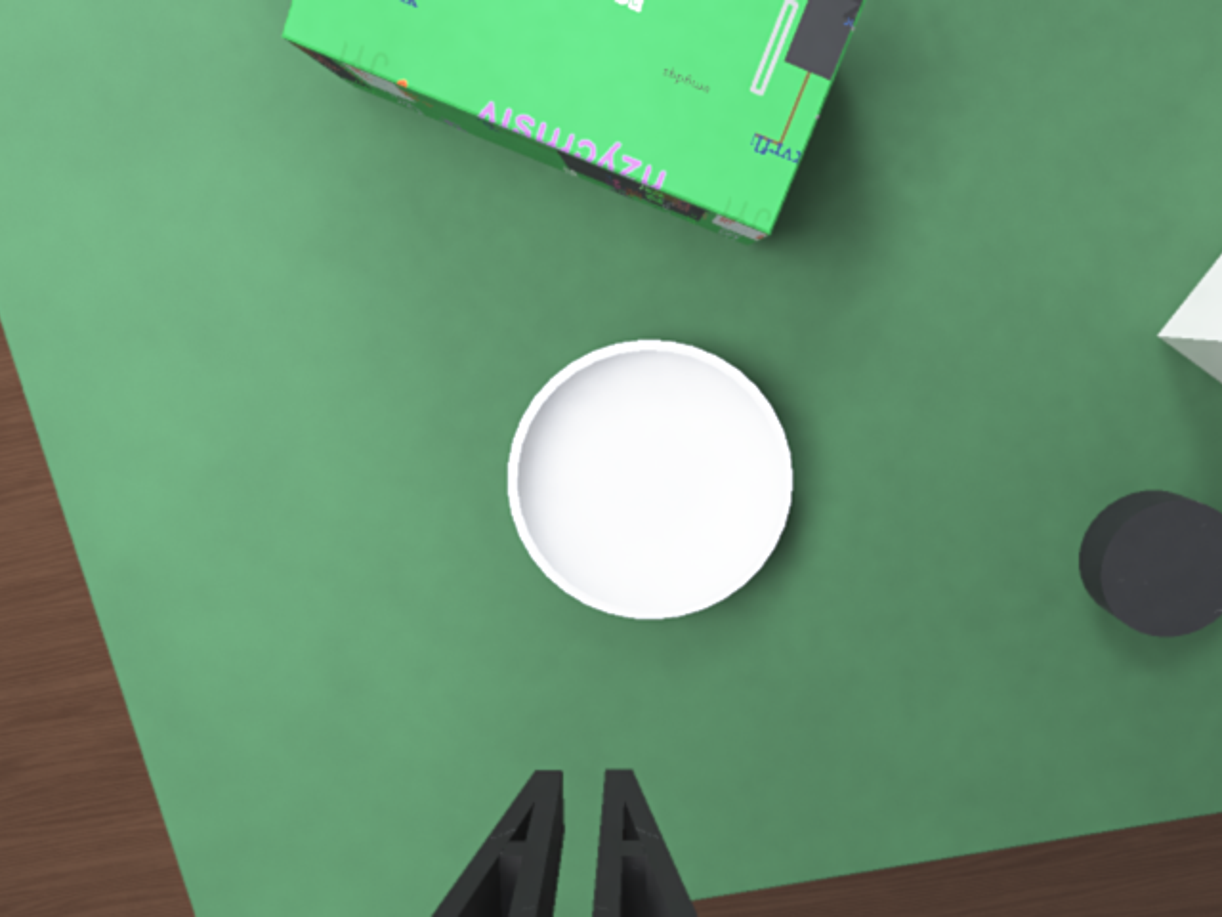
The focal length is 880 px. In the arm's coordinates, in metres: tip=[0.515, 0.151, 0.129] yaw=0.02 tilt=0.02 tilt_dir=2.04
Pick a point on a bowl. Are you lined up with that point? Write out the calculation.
Bowl: at (650, 480)
Spot straight below the gripper: (625, 494)
Gap right in the picture ≈ 0.010 m
Gap up in the picture ≈ 0.005 m
Picture right, in the arm's axes = (cos(yaw), sin(yaw)) = (cos(0.02), sin(0.02)) = (1.000, 0.020)
Picture up, in the arm's axes = (-sin(yaw), cos(yaw)) = (-0.020, 1.000)
Move = gap right × picture right + gap up × picture up = 0.010 × (1.000, 0.020) + 0.005 × (-0.020, 1.000) = (0.010, 0.005) m
Goal = tip + move = (0.515, 0.151) + (0.010, 0.005) = (0.525, 0.156) m
Distance to move = √(0.010² + 0.005²) = 0.011 m
Lined up (within 0.02 m)? 0.011 < 0.02, so yes
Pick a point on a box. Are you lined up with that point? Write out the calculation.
Box: at (610, 86)
Spot straight below the gripper: (625, 494)
Gap right in the picture ≈ 0.001 m
Gap up in the picture ≈ 0.132 m
Picture right, in the arm's axes = (cos(yaw), sin(yaw)) = (cos(0.02), sin(0.02)) = (1.000, 0.020)
Picture up, in the arm's axes = (-sin(yaw), cos(yaw)) = (-0.020, 1.000)
Move = gap right × picture right + gap up × picture up = 0.001 × (1.000, 0.020) + 0.132 × (-0.020, 1.000) = (-0.002, 0.132) m
Goal = tip + move = (0.515, 0.151) + (-0.002, 0.132) = (0.513, 0.283) m
Distance to move = √((-0.002)² + 0.132²) = 0.132 m
Lined up (within 0.02 m)? 0.132 ≥ 0.02, so no
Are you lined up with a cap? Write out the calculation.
Cap: at (1161, 562)
Spot straight below the gripper: (625, 494)
Gap right in the picture ≈ 0.195 m
Gap up in the picture ≈ -0.025 m
Picture right, in the arm's axes = (cos(yaw), sin(yaw)) = (cos(0.02), sin(0.02)) = (1.000, 0.020)
Picture up, in the arm's axes = (-sin(yaw), cos(yaw)) = (-0.020, 1.000)
Move = gap right × picture right + gap up × picture up = 0.195 × (1.000, 0.020) + (-0.025) × (-0.020, 1.000) = (0.196, -0.021) m
Goal = tip + move = (0.515, 0.151) + (0.196, -0.021) = (0.711, 0.130) m
Distance to move = √(0.196² + (-0.021)²) = 0.197 m
Lined up (within 0.02 m)? 0.197 ≥ 0.02, so no
